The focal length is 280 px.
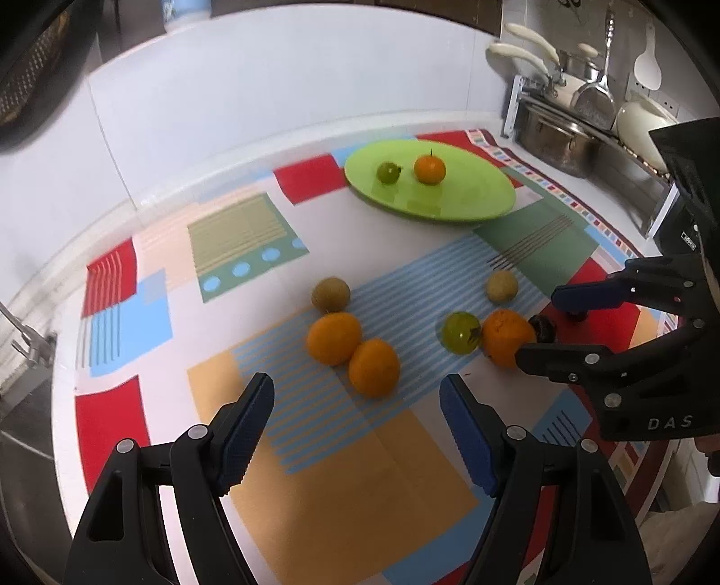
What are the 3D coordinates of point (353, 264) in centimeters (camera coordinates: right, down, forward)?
(-0.4, -3.4, 23.3)

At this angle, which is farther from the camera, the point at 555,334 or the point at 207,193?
the point at 207,193

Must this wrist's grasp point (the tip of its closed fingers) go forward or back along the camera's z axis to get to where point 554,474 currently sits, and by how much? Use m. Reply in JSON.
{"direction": "back", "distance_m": 0.077}

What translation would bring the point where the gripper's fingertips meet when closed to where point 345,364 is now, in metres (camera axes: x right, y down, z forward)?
(-0.008, 0.004, 0.048)

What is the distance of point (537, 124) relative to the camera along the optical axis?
1.219 feet

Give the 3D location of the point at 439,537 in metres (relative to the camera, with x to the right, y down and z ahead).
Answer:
(0.046, 0.131, 0.110)

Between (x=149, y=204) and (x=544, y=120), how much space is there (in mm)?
666

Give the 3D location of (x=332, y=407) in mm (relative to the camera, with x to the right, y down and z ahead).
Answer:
(-15, 63, 162)

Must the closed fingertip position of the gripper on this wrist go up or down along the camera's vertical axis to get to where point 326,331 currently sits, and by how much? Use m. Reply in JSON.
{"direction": "up", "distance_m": 0.019}

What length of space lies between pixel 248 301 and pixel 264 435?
108 mm

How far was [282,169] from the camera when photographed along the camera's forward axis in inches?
12.48

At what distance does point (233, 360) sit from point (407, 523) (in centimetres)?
15.6

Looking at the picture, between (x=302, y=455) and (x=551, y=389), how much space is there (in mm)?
177

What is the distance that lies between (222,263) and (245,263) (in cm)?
2.6

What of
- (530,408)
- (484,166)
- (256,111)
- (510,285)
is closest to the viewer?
(530,408)

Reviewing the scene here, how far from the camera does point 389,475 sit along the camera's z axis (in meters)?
0.136

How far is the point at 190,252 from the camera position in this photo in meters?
0.252

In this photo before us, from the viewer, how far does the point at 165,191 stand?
0.262 meters

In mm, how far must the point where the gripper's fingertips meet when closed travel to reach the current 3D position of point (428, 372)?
65

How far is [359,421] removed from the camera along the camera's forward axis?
0.157 m

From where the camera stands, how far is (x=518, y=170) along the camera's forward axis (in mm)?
369

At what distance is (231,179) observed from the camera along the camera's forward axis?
0.969 feet

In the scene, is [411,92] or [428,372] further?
[411,92]

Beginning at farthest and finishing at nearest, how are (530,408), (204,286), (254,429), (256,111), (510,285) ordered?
(256,111)
(204,286)
(510,285)
(530,408)
(254,429)

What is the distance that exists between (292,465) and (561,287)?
0.666ft

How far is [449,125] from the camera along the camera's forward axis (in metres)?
0.402

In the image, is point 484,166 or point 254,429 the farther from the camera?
point 484,166
